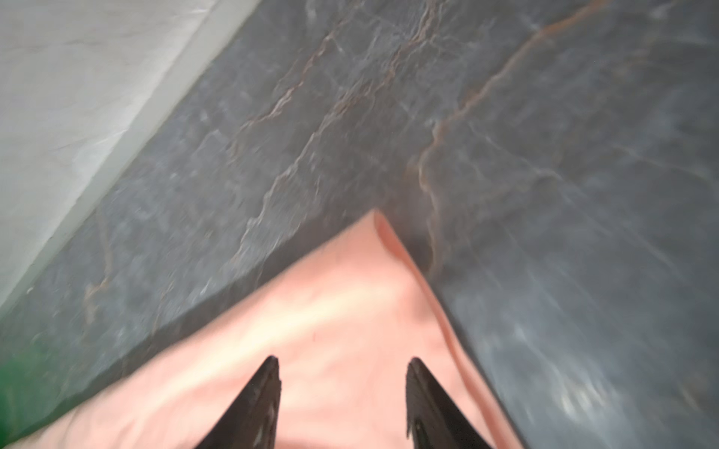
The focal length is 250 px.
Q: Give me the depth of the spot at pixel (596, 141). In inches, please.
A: 3.4 inches, roughly.
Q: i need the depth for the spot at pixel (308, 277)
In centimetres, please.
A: 13.4 centimetres from the camera.
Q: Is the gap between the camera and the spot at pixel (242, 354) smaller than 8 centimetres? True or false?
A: false
